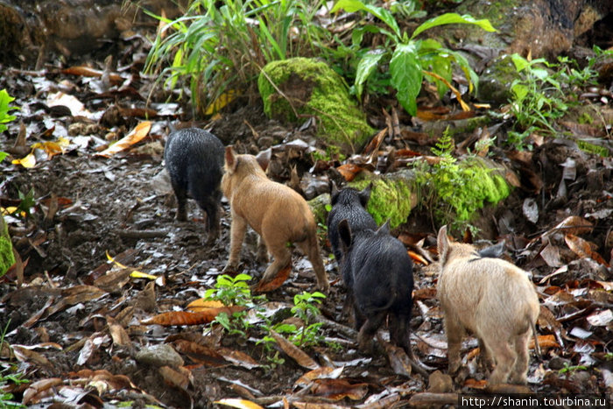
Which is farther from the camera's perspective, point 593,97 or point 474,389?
point 593,97

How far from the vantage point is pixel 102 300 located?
9.05m

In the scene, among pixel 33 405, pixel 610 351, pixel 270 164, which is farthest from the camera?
pixel 270 164

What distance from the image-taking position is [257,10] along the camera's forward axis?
1263 cm

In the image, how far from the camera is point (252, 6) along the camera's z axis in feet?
49.7

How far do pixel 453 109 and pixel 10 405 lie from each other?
8.53 m

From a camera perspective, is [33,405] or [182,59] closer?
[33,405]

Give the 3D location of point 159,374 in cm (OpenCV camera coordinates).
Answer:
(-81, 94, 702)

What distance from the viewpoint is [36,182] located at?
12.4 metres

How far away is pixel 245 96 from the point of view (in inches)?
565

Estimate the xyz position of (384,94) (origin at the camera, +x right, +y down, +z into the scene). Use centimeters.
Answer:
(85, -121, 1394)

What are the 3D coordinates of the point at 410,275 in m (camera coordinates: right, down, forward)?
(0.61, 0.41, 7.43)

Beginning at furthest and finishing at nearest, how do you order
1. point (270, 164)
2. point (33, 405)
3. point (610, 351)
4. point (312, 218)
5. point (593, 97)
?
1. point (593, 97)
2. point (270, 164)
3. point (312, 218)
4. point (610, 351)
5. point (33, 405)

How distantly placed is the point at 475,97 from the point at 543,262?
458 cm

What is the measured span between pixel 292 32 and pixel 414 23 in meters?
1.52

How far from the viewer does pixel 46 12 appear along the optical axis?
18.0 meters

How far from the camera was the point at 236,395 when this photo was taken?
274 inches

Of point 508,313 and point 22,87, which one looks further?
point 22,87

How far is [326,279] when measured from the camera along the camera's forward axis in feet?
30.7

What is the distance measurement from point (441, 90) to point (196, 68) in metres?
2.75

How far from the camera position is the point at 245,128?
13531 millimetres

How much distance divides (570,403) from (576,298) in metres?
2.07

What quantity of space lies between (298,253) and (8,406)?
4.84 meters
